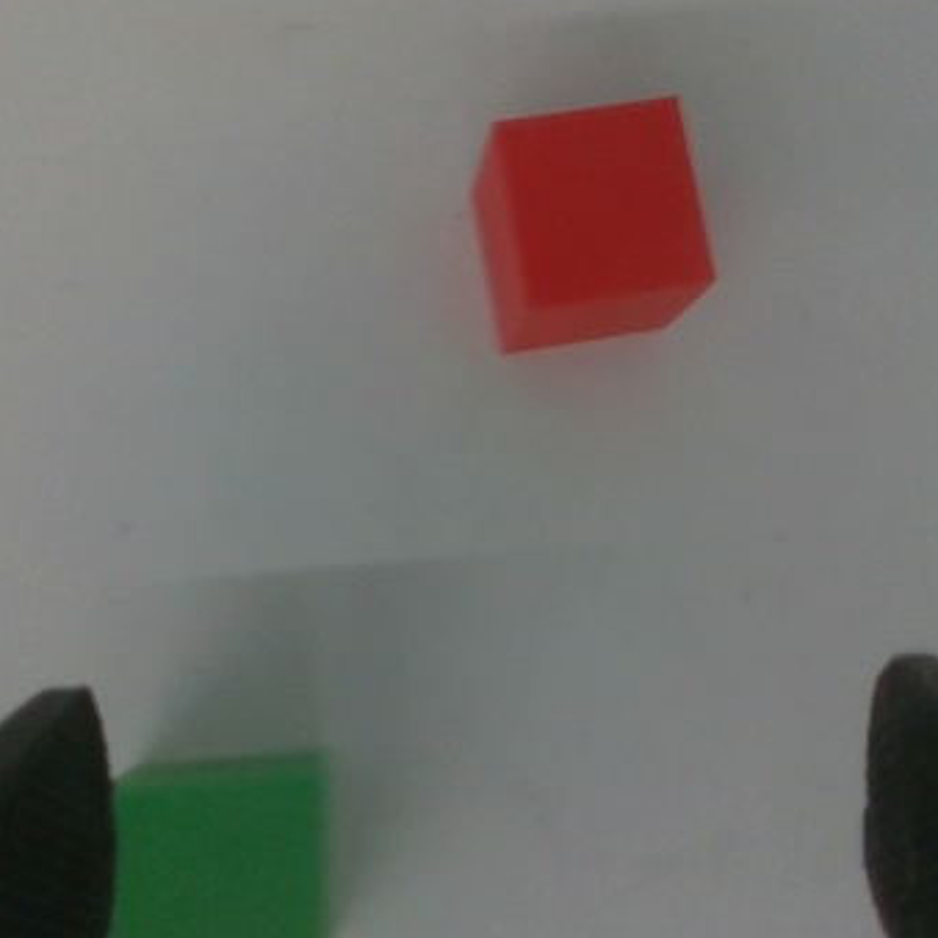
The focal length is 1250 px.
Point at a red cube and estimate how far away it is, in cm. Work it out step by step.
Pixel: (599, 222)
Edges: (572, 111), (609, 335)
Size in pixels = sqrt((609 - 572)^2 + (335 - 111)^2) = 227 px
Physical size ≈ 5.9 cm
Depth = focal length * physical size / size in pixels = 1250 * 5.9 / 227 = 32.5 cm
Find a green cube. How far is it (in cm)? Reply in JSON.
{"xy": [219, 837], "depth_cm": 27.6}
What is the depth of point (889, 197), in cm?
37.0
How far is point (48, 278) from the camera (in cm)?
34.3
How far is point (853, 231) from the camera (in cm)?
36.7
